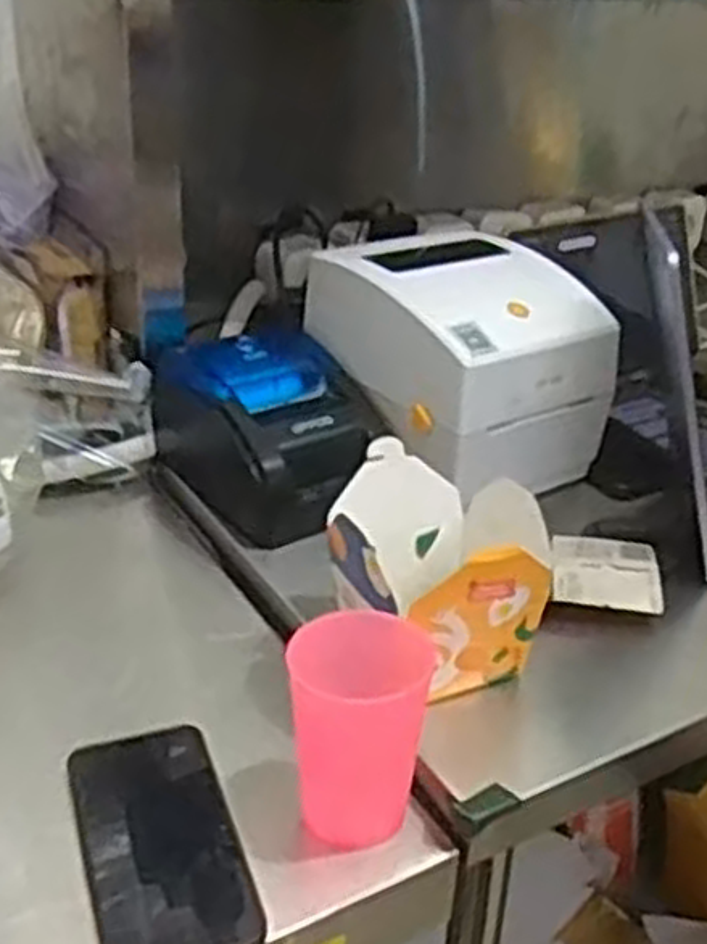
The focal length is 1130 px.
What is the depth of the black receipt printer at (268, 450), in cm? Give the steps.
Edges: (160, 355), (325, 517)
Actual size ≈ 18.5 cm
Apparent size = √((325 - 160)² + (517 - 355)²) = 231 px
Depth = focal length × actual size / apparent size = 1130 × 18.5 / 231 = 90.5 cm
